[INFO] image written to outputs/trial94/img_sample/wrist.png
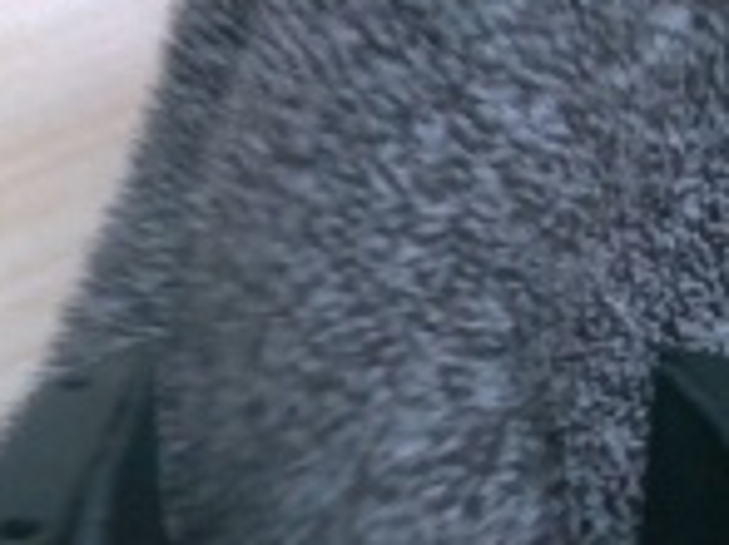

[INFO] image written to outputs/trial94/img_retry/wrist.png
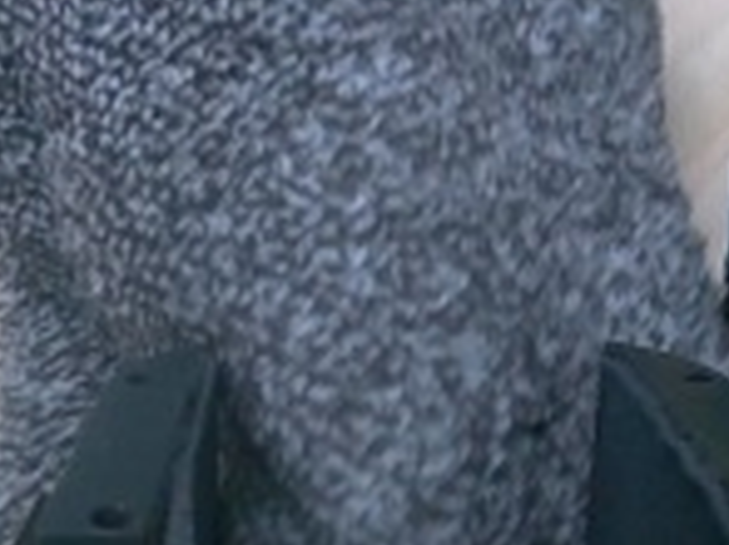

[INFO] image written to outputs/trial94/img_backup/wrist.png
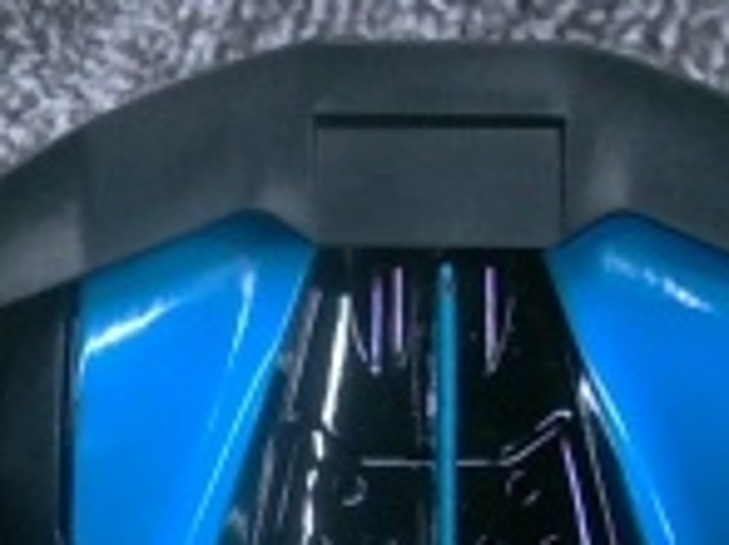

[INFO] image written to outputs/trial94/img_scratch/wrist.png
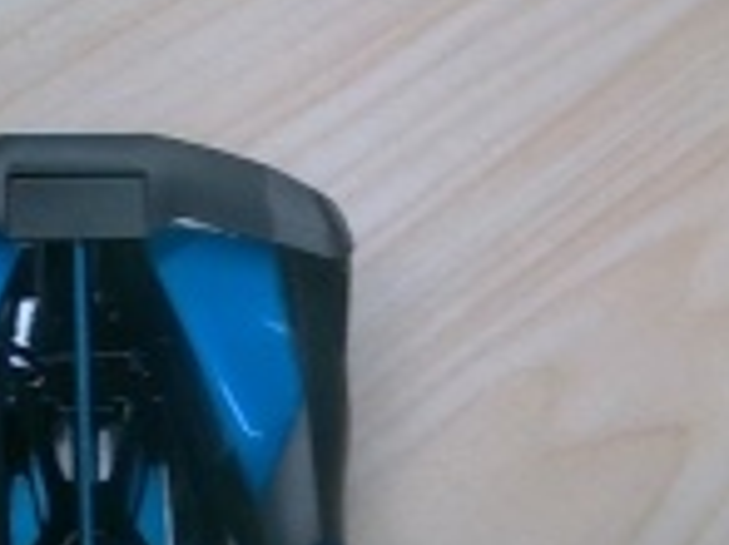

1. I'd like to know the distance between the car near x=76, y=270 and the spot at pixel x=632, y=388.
They're about 9.3 centimetres apart.
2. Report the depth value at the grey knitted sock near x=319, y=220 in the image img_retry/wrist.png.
Around 9.0 centimetres.
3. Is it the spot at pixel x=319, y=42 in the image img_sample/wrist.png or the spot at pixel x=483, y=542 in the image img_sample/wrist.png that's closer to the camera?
The spot at pixel x=483, y=542 in the image img_sample/wrist.png sits closer.
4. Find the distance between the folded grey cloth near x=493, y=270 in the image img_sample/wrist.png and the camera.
Maybe 10.6 centimetres.
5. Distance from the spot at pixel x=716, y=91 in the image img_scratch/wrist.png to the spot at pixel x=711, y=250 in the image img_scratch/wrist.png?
Close to 3.4 centimetres.
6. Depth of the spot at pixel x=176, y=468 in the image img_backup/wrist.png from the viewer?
Approximately 7.1 centimetres.
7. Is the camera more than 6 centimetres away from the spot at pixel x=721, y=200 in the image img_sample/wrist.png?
yes
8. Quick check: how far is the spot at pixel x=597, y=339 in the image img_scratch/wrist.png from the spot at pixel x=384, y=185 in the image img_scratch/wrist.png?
It's about 4.3 centimetres.
